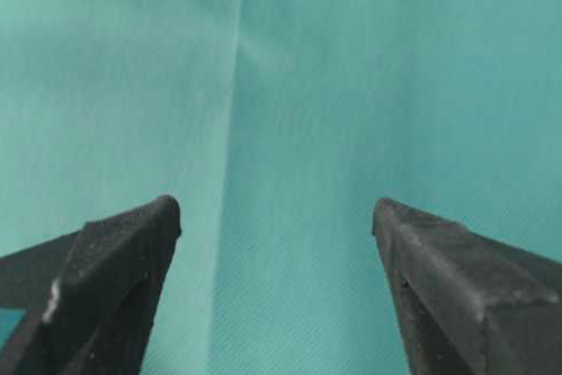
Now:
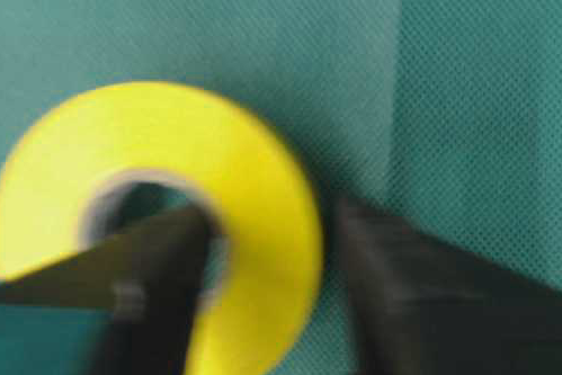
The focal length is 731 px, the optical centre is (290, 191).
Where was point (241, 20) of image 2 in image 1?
hidden
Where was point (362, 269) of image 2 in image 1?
on the gripper
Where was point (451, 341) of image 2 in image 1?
on the gripper
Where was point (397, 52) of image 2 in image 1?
[209, 315]
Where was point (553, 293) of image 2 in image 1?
on the gripper
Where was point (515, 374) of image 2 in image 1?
on the gripper
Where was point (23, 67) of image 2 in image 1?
out of view
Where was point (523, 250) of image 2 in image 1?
out of view
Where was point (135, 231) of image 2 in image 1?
on the gripper
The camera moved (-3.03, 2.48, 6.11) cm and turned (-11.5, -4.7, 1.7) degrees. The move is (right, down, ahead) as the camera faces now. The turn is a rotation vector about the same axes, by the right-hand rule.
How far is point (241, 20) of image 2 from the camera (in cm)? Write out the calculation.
In image 1: hidden, so can't triangulate
Depth by eye ≈ 17.1 cm
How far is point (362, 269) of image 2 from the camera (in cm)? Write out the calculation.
In image 1: it moves with the camera, so can't triangulate
Depth by eye ≈ 12.2 cm
